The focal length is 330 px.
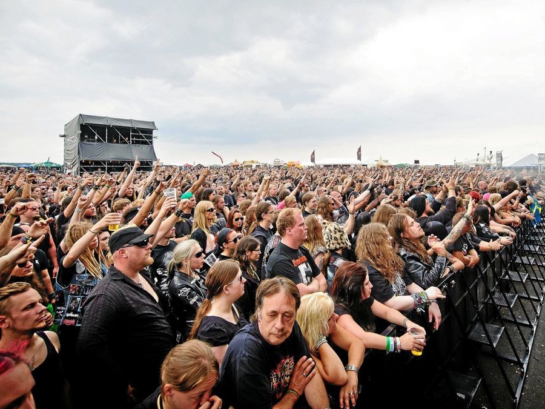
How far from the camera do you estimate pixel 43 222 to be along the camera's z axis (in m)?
3.23

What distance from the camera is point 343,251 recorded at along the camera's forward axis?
4.09 meters

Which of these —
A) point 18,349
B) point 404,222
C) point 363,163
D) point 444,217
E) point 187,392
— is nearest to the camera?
point 187,392

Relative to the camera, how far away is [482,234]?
5202 millimetres

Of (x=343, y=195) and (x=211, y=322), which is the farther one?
(x=343, y=195)

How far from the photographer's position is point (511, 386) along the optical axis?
3394 mm

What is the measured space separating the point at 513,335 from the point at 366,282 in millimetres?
3709

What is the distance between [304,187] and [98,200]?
229 inches

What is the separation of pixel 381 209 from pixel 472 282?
164cm

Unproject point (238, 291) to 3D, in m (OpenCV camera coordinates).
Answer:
(-0.24, 0.66, 2.53)

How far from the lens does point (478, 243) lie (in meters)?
4.88

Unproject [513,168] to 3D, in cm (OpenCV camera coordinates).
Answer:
(2867, -425, 3627)

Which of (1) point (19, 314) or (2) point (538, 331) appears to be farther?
(2) point (538, 331)

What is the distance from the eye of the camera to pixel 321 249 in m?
3.89

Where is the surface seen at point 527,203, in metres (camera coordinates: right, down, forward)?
(7.54, -0.02, 8.98)

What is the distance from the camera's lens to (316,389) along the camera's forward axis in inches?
79.9

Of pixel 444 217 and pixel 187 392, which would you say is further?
pixel 444 217

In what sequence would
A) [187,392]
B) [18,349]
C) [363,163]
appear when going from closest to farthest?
[187,392] < [18,349] < [363,163]

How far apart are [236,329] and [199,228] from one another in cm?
247

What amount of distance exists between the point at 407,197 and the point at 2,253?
31.6ft

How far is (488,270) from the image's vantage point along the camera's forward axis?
16.9ft

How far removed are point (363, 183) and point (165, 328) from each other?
9363mm

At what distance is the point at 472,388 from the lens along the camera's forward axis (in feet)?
11.0
